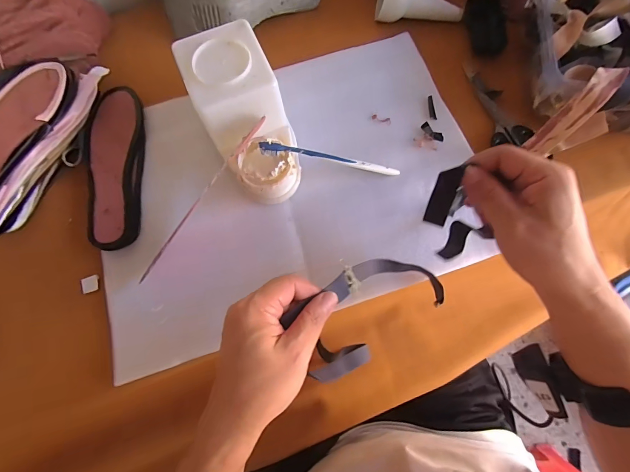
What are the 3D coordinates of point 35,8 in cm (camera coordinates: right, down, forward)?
(-39.7, -32.6, 49.1)

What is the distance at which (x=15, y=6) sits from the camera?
49.0 centimetres

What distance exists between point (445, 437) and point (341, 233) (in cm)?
27.8

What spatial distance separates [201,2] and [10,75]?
0.275 meters

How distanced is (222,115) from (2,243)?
1.089 feet

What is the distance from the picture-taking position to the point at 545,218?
0.239 metres

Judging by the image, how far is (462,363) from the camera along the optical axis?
0.459 metres

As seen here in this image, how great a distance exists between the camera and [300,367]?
0.856 feet

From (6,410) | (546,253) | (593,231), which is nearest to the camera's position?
(546,253)

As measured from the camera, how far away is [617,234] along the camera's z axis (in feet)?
1.715

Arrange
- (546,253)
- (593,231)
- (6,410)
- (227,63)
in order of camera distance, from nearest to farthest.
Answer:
(546,253)
(227,63)
(6,410)
(593,231)

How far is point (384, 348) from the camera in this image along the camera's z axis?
1.556 feet

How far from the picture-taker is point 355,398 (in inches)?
17.35

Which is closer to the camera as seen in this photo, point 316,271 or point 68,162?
point 316,271

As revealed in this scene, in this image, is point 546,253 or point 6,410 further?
point 6,410

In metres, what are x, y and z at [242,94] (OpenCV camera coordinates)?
(-0.082, -0.161, 0.384)

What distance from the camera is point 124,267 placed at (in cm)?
43.4

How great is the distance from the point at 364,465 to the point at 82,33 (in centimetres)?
67.7

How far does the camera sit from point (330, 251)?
43.0cm

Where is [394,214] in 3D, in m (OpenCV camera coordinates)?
(0.106, -0.028, 0.441)

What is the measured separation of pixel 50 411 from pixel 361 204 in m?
0.490

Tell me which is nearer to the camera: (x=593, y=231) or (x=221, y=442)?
(x=221, y=442)

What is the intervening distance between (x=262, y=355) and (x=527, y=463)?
41.7 cm
